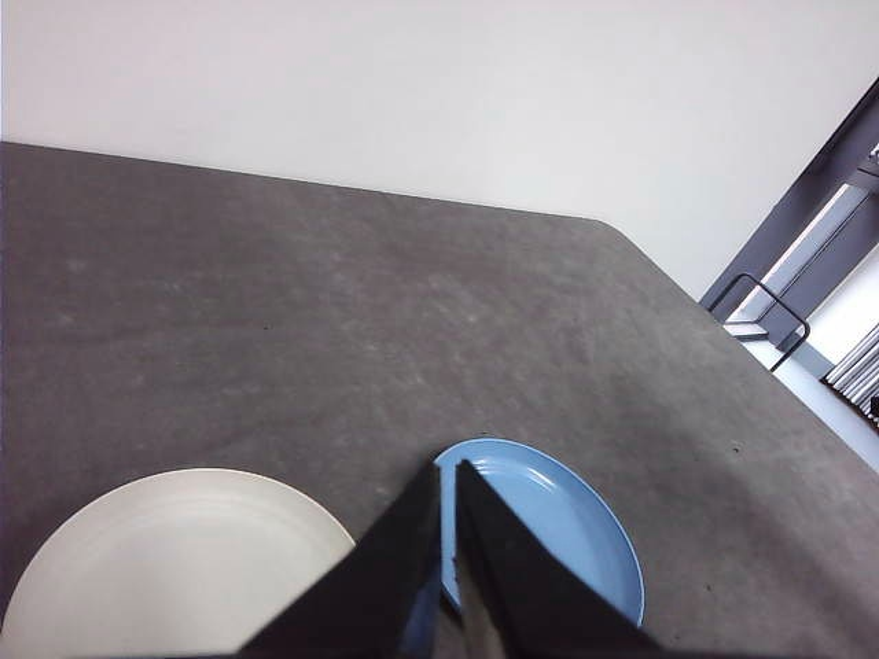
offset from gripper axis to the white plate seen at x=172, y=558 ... 17.5 cm to the left / 20.1 cm down
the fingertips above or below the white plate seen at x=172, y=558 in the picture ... above
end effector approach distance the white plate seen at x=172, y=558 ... 21.4 cm
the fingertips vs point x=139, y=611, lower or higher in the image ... higher
